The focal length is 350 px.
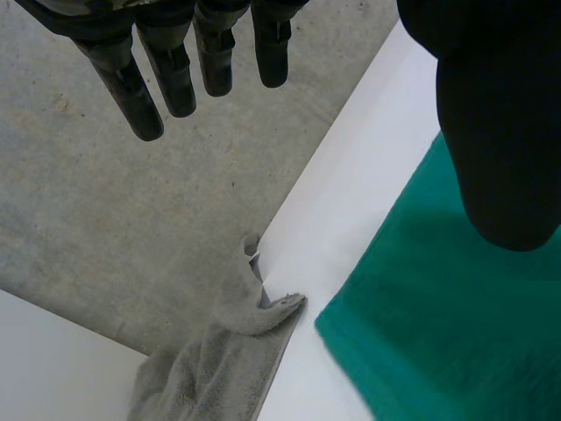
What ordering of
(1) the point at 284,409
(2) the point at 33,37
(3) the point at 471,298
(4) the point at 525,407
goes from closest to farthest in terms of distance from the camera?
(4) the point at 525,407 → (3) the point at 471,298 → (1) the point at 284,409 → (2) the point at 33,37

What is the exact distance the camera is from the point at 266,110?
641 mm

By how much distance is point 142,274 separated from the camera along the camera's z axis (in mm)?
631

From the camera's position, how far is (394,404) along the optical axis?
19.2cm

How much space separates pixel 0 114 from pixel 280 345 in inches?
22.61

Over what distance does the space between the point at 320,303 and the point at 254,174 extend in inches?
14.85

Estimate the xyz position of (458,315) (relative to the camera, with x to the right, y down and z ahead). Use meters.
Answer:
(0.097, 0.056, 0.187)

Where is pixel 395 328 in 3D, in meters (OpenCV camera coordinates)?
(0.068, 0.068, 0.204)

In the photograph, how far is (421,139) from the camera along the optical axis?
0.324 meters

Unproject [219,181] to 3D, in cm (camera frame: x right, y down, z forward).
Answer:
(-11.5, -6.0, 64.0)

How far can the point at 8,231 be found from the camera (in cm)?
57.2

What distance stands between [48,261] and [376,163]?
56.9 centimetres

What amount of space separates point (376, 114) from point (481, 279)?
0.332 metres

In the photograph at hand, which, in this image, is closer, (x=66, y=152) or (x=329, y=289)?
(x=329, y=289)

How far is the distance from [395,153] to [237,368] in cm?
28.8

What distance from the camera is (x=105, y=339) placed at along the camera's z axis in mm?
611

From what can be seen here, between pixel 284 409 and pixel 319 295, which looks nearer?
pixel 284 409

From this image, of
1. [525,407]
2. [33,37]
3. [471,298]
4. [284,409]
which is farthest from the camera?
[33,37]

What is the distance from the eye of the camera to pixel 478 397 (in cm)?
15.6

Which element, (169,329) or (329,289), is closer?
(329,289)

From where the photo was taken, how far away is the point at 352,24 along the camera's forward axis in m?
0.656

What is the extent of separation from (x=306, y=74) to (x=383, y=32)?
181 mm

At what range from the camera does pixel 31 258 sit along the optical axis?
586 mm
